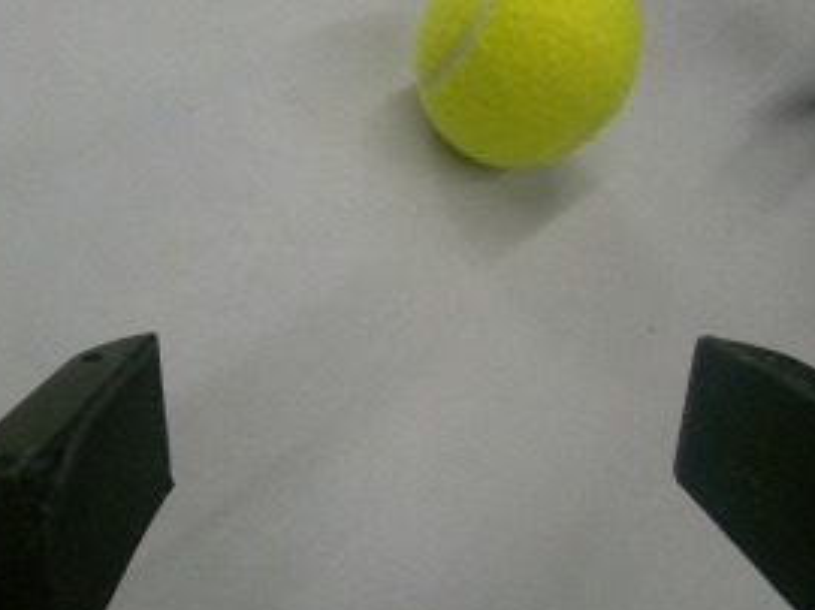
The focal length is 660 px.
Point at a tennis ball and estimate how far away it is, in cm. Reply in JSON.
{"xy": [526, 61], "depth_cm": 17.3}
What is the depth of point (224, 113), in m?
0.20
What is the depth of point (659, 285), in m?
0.23
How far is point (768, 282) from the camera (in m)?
0.24
